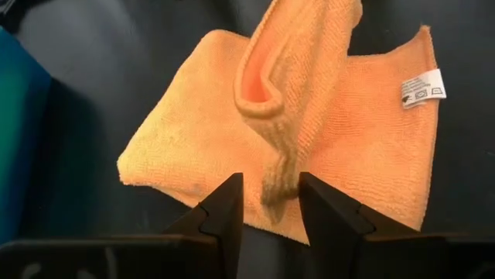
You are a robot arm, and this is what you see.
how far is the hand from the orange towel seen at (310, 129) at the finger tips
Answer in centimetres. 4.0 cm.
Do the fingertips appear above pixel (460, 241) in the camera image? Yes.
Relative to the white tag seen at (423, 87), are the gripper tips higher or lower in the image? The gripper tips are lower in the image.
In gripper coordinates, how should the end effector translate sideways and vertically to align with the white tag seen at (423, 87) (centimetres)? To line the gripper up with the white tag seen at (423, 87) in its own frame, it should move 9.8 cm right and 3.4 cm up.
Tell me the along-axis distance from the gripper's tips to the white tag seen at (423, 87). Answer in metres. 0.060 m ahead.
